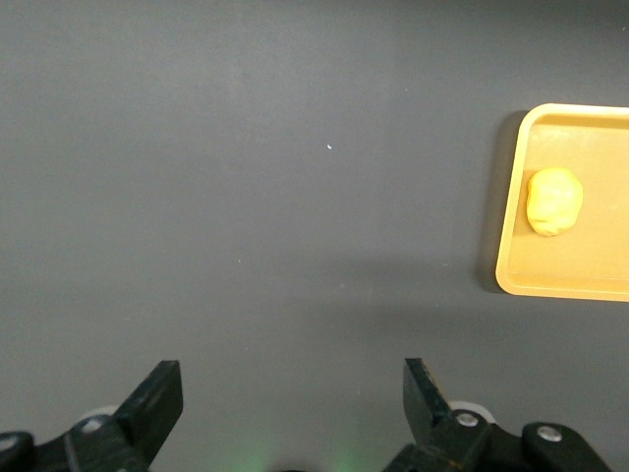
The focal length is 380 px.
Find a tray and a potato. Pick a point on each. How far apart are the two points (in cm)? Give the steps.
Tray: at (511, 246), depth ≈ 56.0 cm
Potato: at (554, 201), depth ≈ 49.1 cm
Difference in the image plane ≈ 6.4 cm
Depth difference = 56.0 - 49.1 = 6.9 cm
Straight-line distance = √(difference in the image plane² + depth difference²) = √(6.4² + 6.9²) = 9.4 cm
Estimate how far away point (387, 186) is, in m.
0.55
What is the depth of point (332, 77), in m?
0.52
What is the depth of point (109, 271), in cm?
59.0
